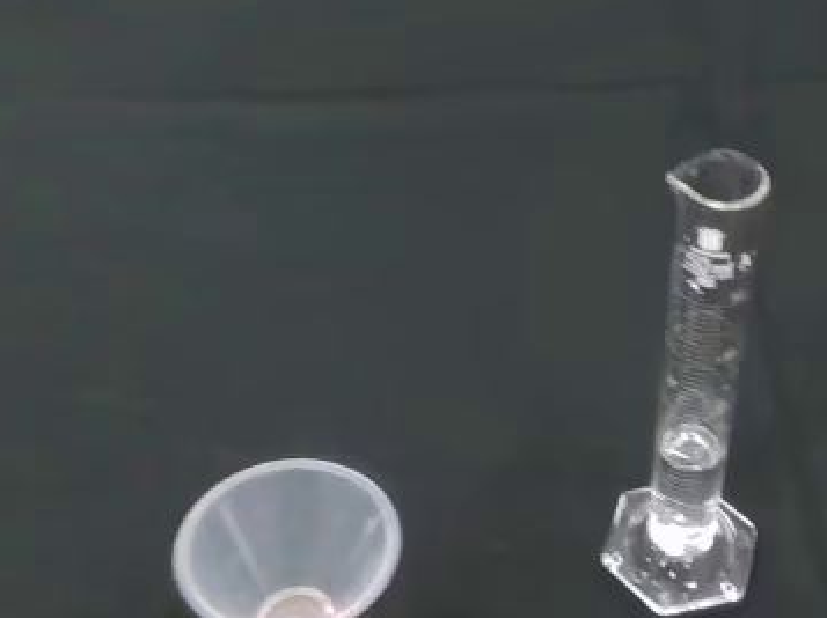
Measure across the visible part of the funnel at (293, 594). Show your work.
True size ≈ 5.4 cm
Edges: (181, 594), (378, 594)
Size in the image = 378 − 181 = 197 px
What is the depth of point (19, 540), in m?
0.560
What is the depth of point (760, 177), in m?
0.433
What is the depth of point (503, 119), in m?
0.763
